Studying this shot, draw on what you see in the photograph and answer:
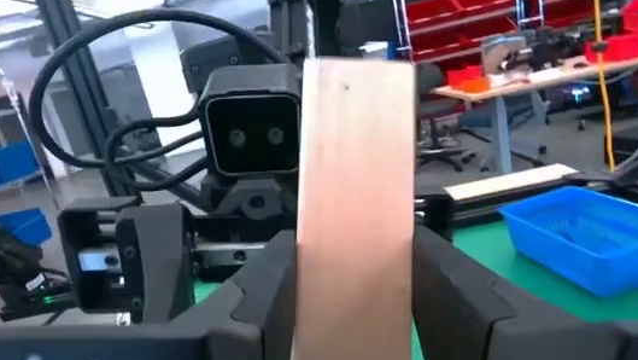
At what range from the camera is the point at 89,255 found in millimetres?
183

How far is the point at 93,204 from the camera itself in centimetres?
18.1

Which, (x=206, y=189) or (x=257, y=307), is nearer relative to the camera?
(x=257, y=307)

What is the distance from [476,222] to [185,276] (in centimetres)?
51.2

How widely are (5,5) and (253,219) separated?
433.1 centimetres

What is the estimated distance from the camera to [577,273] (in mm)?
394

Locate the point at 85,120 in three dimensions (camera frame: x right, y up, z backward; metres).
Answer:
(-0.317, 0.081, -0.514)

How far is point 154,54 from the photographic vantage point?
3791 millimetres

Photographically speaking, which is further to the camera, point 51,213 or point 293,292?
point 51,213

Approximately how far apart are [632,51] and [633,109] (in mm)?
1205

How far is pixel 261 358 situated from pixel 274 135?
0.138 m

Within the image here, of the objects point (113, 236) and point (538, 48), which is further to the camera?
point (538, 48)

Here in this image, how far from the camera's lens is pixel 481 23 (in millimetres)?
3420

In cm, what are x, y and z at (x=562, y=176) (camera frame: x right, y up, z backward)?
(38.6, 0.5, -62.2)

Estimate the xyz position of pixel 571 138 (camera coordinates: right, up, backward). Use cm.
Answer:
(192.0, 31.7, -299.2)

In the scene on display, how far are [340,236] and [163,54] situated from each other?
4.201m

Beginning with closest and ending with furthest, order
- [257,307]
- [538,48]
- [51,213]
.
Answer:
[257,307] < [538,48] < [51,213]

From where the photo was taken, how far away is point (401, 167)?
0.096 meters

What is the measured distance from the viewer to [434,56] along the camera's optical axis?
3.538m

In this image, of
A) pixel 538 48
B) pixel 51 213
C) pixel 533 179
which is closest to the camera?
pixel 533 179

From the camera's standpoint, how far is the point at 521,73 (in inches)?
82.54

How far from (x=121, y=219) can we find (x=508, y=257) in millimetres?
457

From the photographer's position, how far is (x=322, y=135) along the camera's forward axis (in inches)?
3.77
